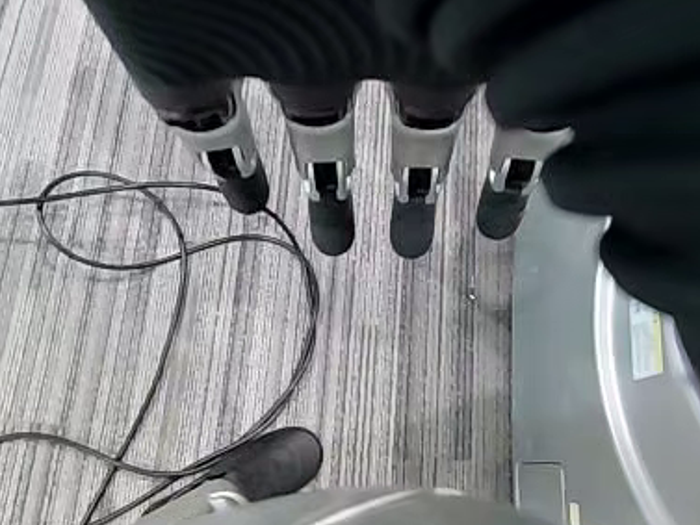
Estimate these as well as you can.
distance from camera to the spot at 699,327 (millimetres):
63
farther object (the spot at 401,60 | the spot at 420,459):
spot at 420,459
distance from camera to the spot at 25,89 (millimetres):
636
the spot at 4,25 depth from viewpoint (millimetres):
656
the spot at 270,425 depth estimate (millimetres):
561
